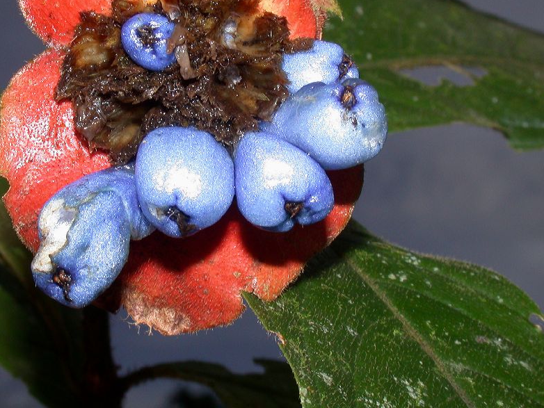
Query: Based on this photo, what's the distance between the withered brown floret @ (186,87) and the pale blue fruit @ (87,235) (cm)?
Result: 1.6 centimetres
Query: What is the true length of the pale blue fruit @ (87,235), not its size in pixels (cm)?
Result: 1.2 centimetres
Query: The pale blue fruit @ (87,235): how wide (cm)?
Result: 0.8 centimetres
